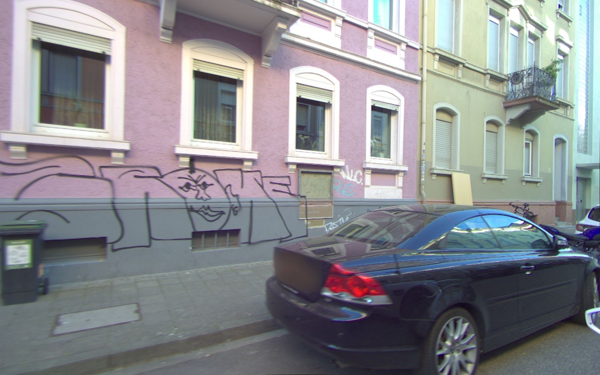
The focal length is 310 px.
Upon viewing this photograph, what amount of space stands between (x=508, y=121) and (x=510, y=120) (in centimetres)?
20

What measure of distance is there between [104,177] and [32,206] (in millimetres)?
918

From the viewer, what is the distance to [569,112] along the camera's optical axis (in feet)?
44.9

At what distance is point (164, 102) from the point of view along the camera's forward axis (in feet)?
16.6

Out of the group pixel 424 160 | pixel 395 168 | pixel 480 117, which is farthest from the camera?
pixel 480 117

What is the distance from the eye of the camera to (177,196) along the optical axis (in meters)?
5.21

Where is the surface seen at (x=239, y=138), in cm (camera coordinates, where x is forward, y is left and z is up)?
(587, 121, 94)

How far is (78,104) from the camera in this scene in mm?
5064

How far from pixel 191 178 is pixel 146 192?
2.39 feet

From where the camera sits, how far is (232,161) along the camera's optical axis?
18.8ft

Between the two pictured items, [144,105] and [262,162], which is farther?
[262,162]

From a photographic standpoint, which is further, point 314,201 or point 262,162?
point 314,201

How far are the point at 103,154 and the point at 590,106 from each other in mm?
20256

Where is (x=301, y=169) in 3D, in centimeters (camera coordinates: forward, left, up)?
(644, 1, 40)

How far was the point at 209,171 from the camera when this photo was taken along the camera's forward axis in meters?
5.47

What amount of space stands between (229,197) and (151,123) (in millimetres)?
1758

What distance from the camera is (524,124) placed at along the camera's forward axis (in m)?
11.5

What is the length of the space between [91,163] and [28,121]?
0.93 m

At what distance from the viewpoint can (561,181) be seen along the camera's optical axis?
1336cm

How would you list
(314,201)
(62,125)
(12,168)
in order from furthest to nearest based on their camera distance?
(314,201), (62,125), (12,168)

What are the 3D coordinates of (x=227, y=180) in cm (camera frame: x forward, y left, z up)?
(564, 136, 16)

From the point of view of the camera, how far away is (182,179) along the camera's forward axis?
5262 millimetres

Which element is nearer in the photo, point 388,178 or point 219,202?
point 219,202
